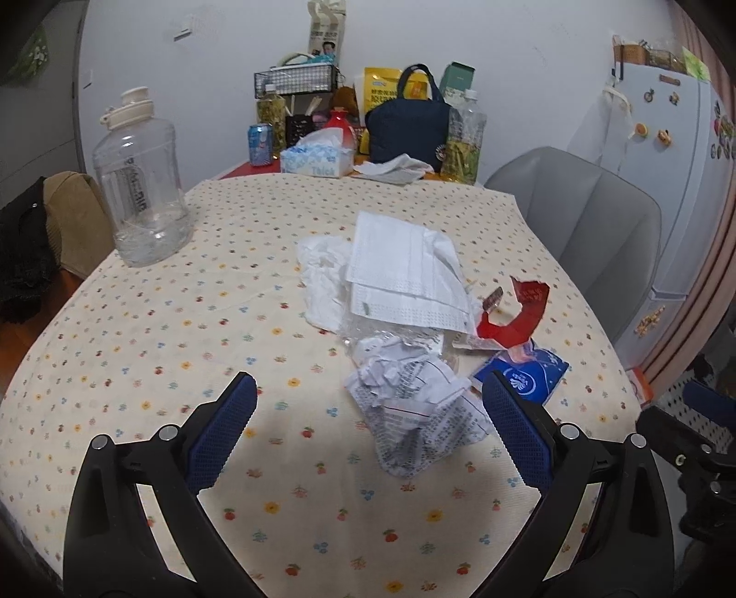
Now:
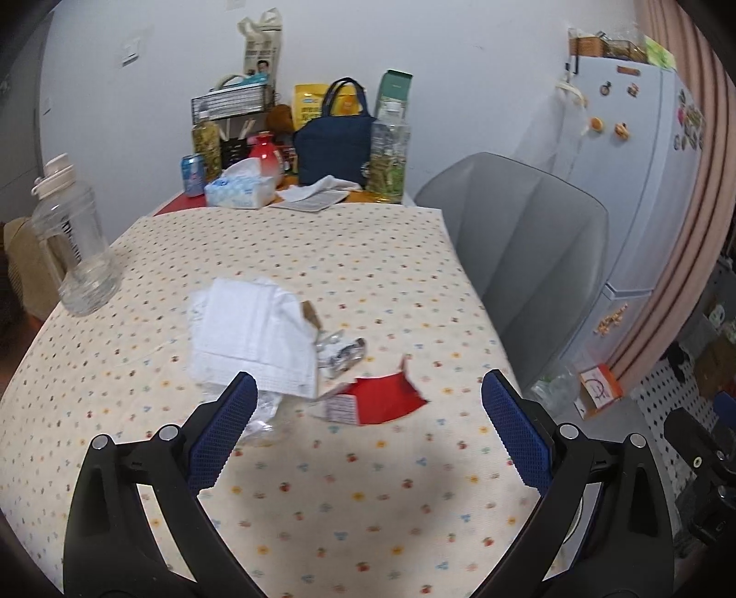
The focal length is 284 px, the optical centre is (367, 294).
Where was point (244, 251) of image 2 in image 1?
[339, 211]
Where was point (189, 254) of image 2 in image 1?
[274, 210]
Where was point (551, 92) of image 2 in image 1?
[599, 96]
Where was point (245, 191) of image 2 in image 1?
[327, 159]
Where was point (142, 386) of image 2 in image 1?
[241, 334]
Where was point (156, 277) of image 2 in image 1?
[238, 229]
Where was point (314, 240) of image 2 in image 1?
[409, 208]
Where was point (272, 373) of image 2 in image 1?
[437, 309]
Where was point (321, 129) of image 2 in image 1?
[398, 109]
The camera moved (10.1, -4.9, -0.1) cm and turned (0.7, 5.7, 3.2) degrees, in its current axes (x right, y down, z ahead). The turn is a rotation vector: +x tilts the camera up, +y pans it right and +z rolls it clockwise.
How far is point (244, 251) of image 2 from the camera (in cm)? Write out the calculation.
In image 1: (339, 211)
Lens distortion: too large to triangulate
Depth by eye: about 40.7 cm
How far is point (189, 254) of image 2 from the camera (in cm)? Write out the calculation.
In image 1: (274, 210)
Lens distortion: too large to triangulate
Depth by eye: about 39.0 cm
